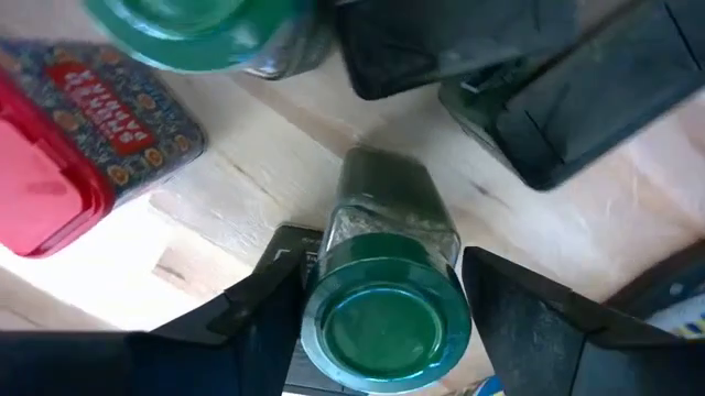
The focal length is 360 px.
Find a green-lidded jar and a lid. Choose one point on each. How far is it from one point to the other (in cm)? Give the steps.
Green-lidded jar: at (386, 330), depth ≈ 8.1 cm
Lid: at (184, 34), depth ≈ 6.7 cm
Offset across the image ≈ 7.3 cm
Depth offset = 8.1 − 6.7 = 1.4 cm
Distance = √(offset across the image² + depth offset²) = √(7.3² + 1.4²) = 7.4 cm
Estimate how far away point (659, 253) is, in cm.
19.4
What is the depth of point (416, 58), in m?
0.088
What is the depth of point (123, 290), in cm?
22.3
